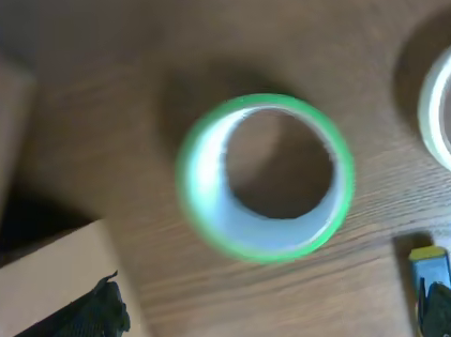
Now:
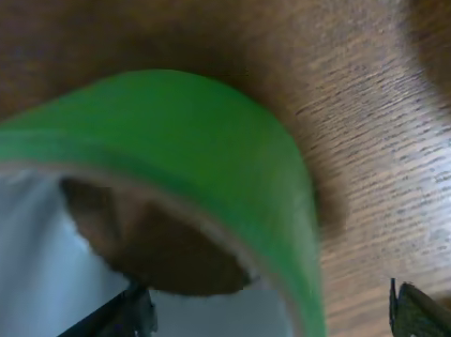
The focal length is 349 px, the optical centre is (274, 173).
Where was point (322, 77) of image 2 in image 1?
[356, 105]
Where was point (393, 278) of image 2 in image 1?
[382, 218]
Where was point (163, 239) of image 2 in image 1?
[264, 179]
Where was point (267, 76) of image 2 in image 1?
[332, 102]
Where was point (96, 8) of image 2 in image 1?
[266, 66]
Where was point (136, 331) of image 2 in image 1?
on the gripper
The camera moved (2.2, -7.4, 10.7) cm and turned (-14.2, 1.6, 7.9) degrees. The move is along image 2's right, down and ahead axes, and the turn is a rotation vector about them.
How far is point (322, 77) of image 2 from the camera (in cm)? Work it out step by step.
In image 1: (356, 105)
Lens distortion: small
Corrected for the turn = (356, 105) rotated by (14.2, -1.6, -7.9) degrees = (335, -2)
Parallax in y = -2 - 77 = -79 px
Pixels from centre = -2 - 173 = -175 px
Depth = (focal length * move down - pixels from centre * move ahead) / parallax = (349 * (-7.4) - (-175) * 10.7) / (-79) = (-2582.6 - (-1872.5)) / (-79) = -710.1 / (-79) = 9.0 cm
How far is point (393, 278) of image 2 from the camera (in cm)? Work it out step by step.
In image 1: (382, 218)
Lens distortion: small
Corrected for the turn = (382, 218) rotated by (14.2, -1.6, -7.9) degrees = (371, 117)
Parallax in y = 117 - 278 = -161 px
Pixels from centre = 117 - 173 = -56 px
Depth = (focal length * move down - pixels from centre * move ahead) / parallax = (349 * (-7.4) - (-56) * 10.7) / (-161) = (-2582.6 - (-599.2)) / (-161) = -1983.4 / (-161) = 12.3 cm
